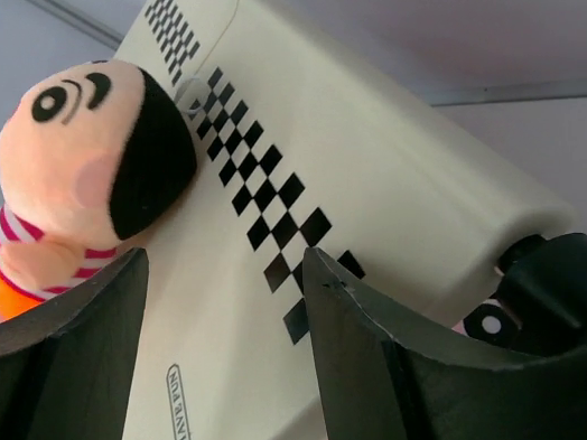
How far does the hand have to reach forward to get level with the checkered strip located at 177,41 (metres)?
0.243
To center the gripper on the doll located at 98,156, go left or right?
left
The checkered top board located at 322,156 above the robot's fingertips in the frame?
Yes.
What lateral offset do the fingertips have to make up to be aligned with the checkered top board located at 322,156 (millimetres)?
right 38
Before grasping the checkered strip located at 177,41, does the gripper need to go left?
Yes.
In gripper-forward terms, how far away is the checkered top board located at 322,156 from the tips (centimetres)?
4.3
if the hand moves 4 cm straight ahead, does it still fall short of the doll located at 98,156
Yes.
